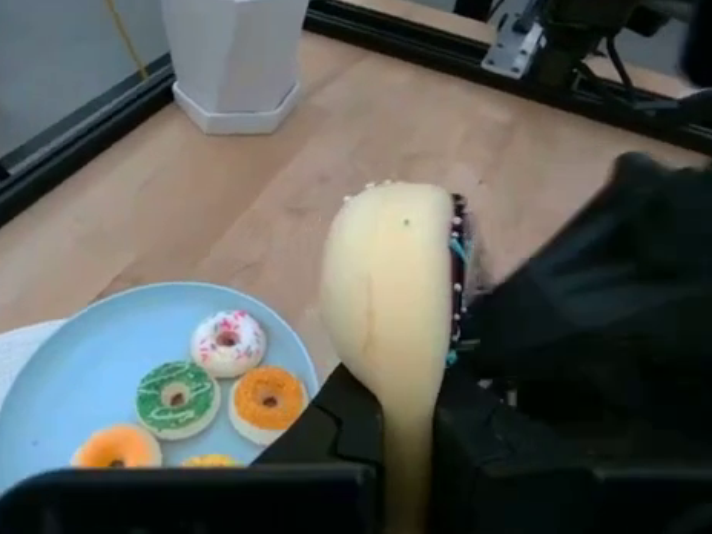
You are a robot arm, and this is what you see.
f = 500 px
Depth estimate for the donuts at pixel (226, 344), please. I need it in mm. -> 334 mm
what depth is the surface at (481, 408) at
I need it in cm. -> 7.3 cm
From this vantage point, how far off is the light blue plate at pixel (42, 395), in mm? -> 296 mm
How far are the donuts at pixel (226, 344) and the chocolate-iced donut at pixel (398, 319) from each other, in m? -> 0.269 m
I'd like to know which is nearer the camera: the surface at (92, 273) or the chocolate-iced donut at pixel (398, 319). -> The chocolate-iced donut at pixel (398, 319)
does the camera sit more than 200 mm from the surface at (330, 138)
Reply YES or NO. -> YES
